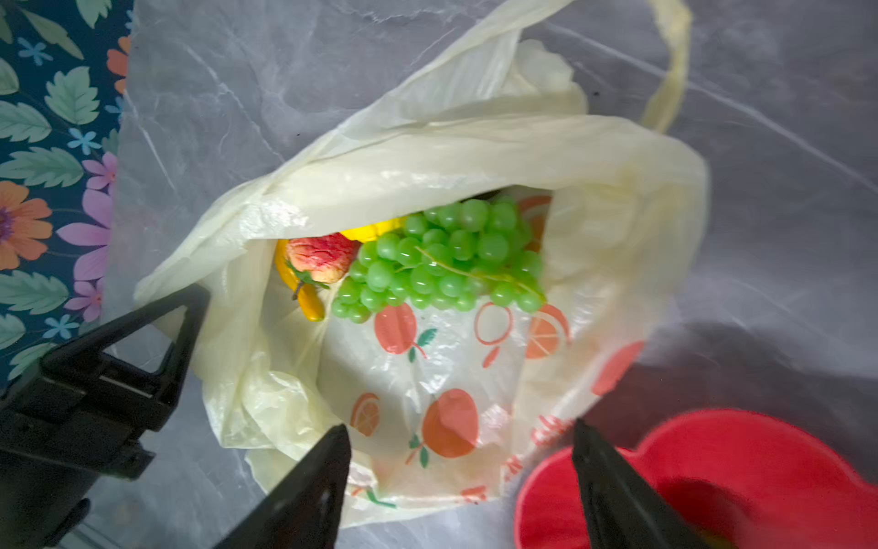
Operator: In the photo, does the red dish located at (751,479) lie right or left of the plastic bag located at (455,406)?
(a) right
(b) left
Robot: (a) right
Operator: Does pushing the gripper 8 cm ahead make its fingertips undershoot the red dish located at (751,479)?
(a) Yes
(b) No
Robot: (b) No
